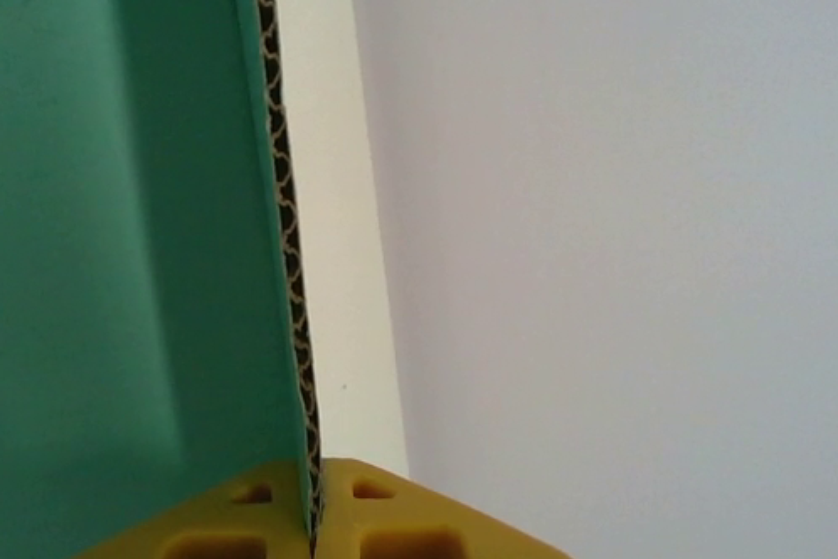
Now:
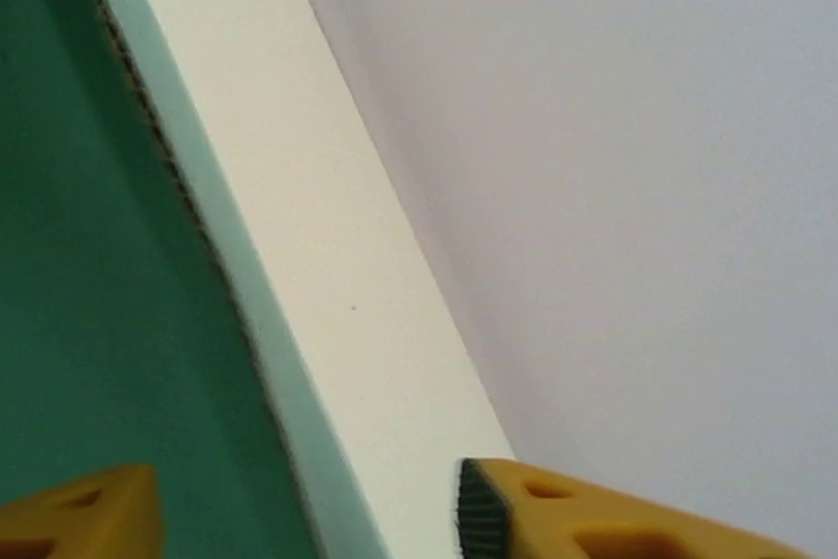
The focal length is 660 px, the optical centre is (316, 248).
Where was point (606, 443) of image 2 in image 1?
hidden
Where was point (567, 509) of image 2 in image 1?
on the gripper
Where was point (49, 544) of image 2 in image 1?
on the gripper
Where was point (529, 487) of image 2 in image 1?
on the gripper
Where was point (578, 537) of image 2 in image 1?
on the gripper
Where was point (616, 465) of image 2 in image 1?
out of view
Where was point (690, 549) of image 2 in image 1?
on the gripper
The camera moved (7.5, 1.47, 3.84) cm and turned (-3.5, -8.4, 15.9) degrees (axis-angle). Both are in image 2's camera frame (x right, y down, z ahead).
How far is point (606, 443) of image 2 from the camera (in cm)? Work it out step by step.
In image 1: hidden, so can't triangulate
Depth ≈ 49.6 cm
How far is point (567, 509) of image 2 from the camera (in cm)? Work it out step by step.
In image 1: it moves with the camera, so can't triangulate
Depth ≈ 7.5 cm
